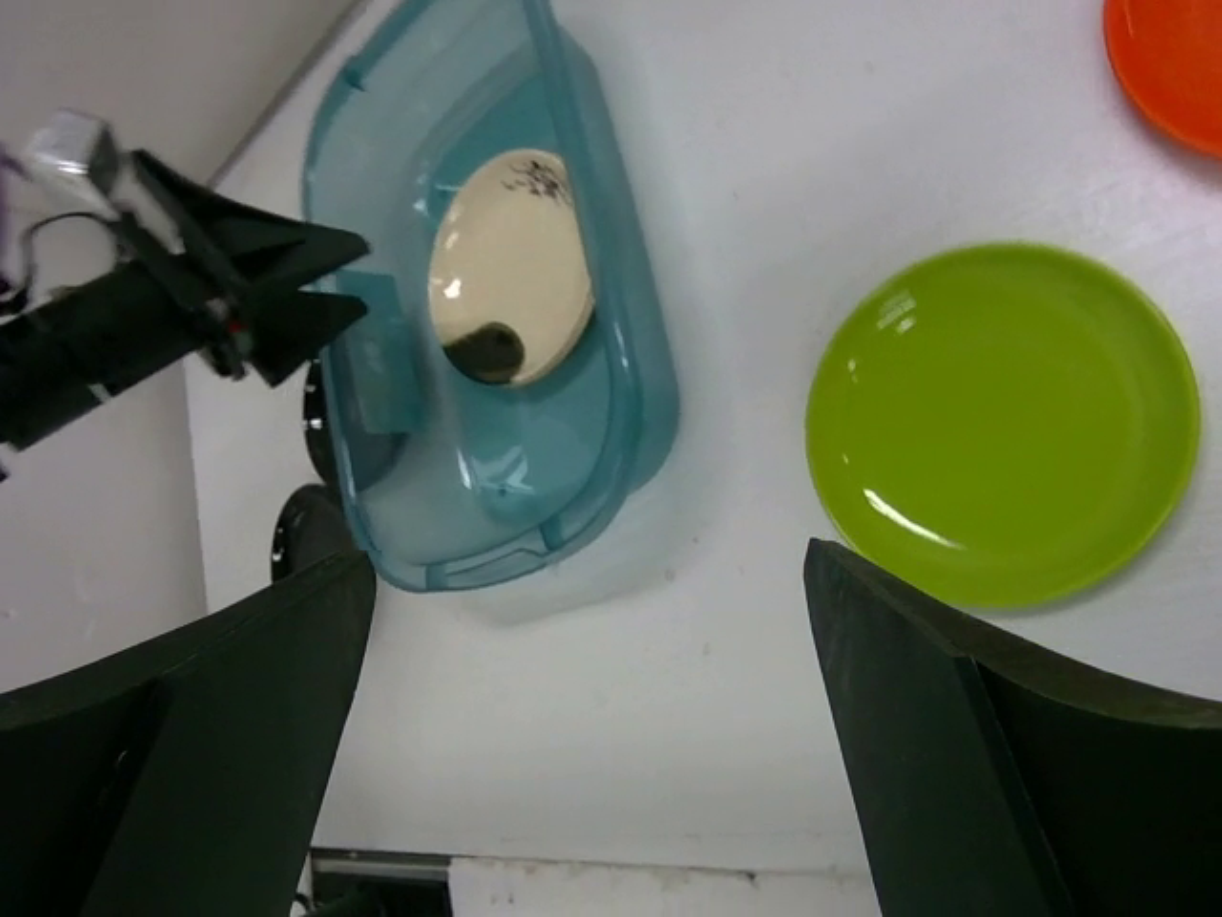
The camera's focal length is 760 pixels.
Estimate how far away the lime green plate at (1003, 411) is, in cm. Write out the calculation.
Real size: about 14.9 cm
Edge pixels: (872, 294), (1133, 554)
Size in the image = sqrt((1133 - 872)^2 + (554 - 294)^2) = 368 px
Distance = focal length * real size / size in the image = 760 * 14.9 / 368 = 30.8 cm
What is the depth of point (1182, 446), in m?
0.270
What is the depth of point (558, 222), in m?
0.476
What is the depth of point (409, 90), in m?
0.521
